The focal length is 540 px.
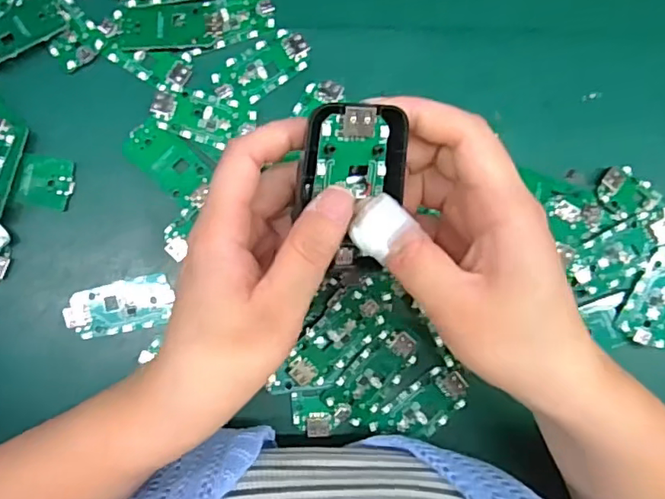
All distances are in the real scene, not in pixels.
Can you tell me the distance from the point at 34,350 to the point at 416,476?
22.4cm

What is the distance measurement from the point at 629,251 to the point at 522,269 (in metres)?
0.187

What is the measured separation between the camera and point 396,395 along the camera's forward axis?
33.6 centimetres

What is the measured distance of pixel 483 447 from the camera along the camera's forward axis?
339 mm

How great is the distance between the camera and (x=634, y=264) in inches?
14.15

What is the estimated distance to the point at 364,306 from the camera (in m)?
0.323

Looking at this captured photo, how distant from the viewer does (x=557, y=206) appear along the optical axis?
0.348m

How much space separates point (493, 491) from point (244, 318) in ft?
0.472

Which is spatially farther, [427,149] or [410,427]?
[410,427]

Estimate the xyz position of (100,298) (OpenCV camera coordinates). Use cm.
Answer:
(-14.2, 3.0, 31.1)

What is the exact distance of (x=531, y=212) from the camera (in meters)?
0.211

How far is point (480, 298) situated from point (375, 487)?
11.5 cm

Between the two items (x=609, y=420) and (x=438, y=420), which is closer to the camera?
(x=609, y=420)

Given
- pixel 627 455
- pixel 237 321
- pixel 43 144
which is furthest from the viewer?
pixel 43 144

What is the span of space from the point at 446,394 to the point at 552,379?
133 millimetres

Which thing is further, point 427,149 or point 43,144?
point 43,144

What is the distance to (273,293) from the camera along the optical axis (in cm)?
19.9

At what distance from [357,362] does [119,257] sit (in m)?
0.159

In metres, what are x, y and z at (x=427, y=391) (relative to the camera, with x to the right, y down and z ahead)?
(0.056, 0.087, 0.340)

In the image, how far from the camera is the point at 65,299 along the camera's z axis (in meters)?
0.305

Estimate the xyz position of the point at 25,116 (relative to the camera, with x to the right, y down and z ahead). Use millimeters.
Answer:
(-190, -83, 308)

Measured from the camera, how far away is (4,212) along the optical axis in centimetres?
29.6

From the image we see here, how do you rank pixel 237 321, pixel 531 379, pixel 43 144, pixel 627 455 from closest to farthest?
pixel 237 321 < pixel 531 379 < pixel 627 455 < pixel 43 144
